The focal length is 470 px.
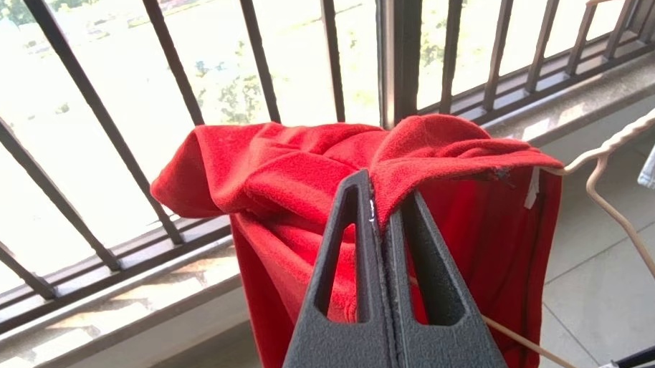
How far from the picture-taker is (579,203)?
4.423 ft

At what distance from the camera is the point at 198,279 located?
97.5 centimetres

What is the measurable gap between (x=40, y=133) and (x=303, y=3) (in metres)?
0.48

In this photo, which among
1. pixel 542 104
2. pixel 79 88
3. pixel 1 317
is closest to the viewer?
pixel 79 88

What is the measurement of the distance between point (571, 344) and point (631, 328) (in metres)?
0.15

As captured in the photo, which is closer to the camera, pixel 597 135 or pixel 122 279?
pixel 122 279

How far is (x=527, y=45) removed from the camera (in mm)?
1131

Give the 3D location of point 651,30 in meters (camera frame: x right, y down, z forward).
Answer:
(0.893, -0.423, 1.280)

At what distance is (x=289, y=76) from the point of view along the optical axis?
0.90 meters

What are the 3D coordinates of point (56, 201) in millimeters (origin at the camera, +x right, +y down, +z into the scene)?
(-453, 30, 780)

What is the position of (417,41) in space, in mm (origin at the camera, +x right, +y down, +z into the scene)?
(179, -283, 935)

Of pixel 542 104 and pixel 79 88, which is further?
pixel 542 104

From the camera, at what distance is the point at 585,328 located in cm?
109.5

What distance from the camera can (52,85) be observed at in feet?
2.31

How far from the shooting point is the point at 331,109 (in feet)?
3.21

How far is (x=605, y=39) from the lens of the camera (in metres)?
1.25

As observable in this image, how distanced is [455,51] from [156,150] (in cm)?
62.9

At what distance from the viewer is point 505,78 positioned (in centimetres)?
118.0

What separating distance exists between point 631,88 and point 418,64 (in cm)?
66.4

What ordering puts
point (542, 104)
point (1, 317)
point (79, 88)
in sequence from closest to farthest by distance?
1. point (79, 88)
2. point (1, 317)
3. point (542, 104)

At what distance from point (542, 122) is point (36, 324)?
1239 mm

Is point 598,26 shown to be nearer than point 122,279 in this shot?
No

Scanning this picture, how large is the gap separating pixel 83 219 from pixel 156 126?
8.45 inches
